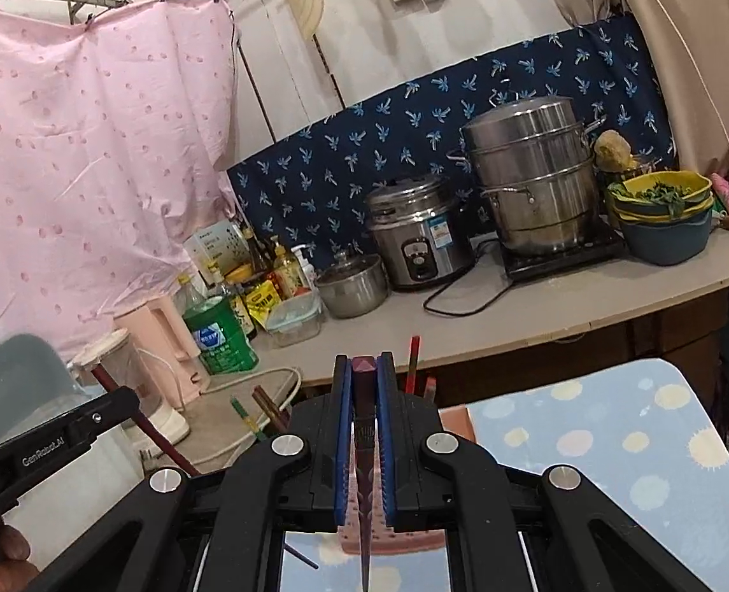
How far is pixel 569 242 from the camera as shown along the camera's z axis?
0.77 meters

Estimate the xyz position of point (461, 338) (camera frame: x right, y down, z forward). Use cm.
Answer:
(18.0, 8.0, 71.6)

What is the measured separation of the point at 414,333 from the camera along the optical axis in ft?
2.65

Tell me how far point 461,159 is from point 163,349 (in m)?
0.94

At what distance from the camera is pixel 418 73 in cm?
110.4

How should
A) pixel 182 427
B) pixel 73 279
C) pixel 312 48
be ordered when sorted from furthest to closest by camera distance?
pixel 312 48 > pixel 73 279 > pixel 182 427

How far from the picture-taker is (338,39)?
1111mm

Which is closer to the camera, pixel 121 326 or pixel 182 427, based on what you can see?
pixel 182 427

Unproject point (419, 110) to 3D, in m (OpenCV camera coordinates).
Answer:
(0.162, -0.536, 1.050)

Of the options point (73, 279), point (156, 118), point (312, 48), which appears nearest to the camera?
point (73, 279)

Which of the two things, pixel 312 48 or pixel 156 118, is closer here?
pixel 156 118

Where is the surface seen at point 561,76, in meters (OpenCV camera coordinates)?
(0.565, -0.617, 0.898)

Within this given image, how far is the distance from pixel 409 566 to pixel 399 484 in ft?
1.27

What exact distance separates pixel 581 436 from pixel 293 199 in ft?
3.72

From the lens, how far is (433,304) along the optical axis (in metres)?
0.90

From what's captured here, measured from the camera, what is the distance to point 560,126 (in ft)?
2.19

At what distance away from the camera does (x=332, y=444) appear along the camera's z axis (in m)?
0.08

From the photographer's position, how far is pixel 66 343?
65.9 centimetres

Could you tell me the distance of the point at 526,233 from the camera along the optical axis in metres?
0.79

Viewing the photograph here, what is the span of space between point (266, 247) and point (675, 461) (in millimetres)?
1247

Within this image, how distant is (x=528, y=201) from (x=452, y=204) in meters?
0.24

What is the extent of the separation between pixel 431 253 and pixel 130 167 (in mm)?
865
